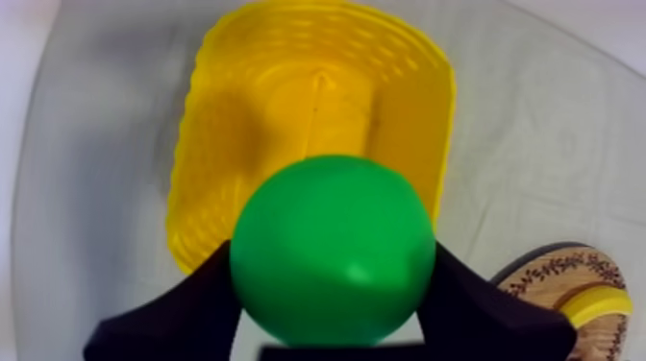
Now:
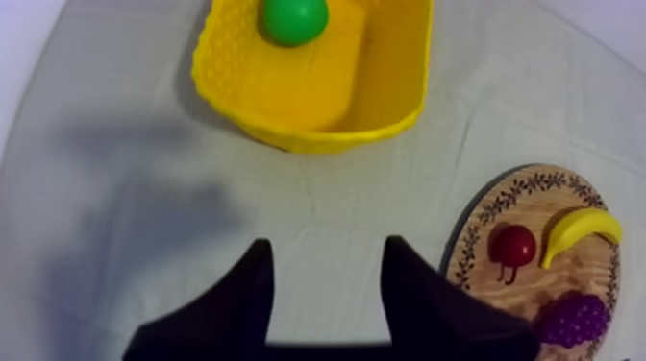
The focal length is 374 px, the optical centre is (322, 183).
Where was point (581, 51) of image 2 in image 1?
[623, 94]
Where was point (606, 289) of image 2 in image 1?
[607, 353]
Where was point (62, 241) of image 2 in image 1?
[80, 336]
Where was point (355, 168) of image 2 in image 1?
hidden
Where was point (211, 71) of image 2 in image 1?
[187, 227]
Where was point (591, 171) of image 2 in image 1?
[614, 239]
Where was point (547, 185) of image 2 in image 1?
[562, 268]
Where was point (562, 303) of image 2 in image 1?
out of view
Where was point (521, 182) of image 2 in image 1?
[534, 271]
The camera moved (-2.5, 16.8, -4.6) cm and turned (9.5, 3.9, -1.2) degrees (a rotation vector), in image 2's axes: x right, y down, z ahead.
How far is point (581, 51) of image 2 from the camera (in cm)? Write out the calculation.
In image 1: (623, 94)
Lens distortion: too large to triangulate
Depth ≈ 47.1 cm
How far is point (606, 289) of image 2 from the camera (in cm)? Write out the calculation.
In image 1: (607, 353)
Lens distortion: too large to triangulate
Depth ≈ 41.1 cm
